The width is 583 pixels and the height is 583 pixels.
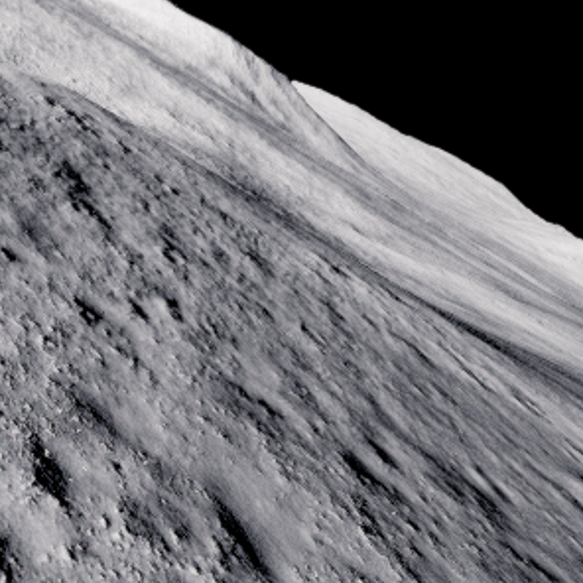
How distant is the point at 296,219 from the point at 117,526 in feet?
212

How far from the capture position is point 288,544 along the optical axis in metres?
6.74

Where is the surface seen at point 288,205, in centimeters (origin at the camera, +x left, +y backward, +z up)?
(56, -7662, 1050)

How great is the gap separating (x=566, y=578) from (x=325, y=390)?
380cm

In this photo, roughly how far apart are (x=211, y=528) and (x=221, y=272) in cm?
783

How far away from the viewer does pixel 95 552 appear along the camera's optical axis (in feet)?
16.5

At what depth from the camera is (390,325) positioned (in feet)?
60.8

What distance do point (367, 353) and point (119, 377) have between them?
8.01 meters

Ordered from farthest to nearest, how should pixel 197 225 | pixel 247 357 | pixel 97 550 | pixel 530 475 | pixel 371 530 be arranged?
pixel 197 225 > pixel 530 475 > pixel 247 357 > pixel 371 530 > pixel 97 550

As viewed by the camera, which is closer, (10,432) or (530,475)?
(10,432)

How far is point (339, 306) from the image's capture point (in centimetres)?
1710

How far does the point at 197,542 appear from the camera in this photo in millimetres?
5892

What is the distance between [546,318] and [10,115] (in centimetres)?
7263

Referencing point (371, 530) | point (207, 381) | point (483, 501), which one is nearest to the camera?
point (371, 530)

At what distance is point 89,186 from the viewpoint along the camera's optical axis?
13535 mm

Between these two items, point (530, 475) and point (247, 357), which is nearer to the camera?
point (247, 357)

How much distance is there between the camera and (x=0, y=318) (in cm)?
682

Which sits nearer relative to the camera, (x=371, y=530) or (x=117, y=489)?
(x=117, y=489)

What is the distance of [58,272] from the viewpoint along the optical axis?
8709 millimetres

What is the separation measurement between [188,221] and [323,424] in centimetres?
767

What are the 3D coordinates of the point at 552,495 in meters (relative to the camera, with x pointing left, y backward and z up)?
(-4.43, -13.28, -3.42)

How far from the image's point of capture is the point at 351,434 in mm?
10104

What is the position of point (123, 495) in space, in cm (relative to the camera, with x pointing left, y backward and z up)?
(150, -575, -174)
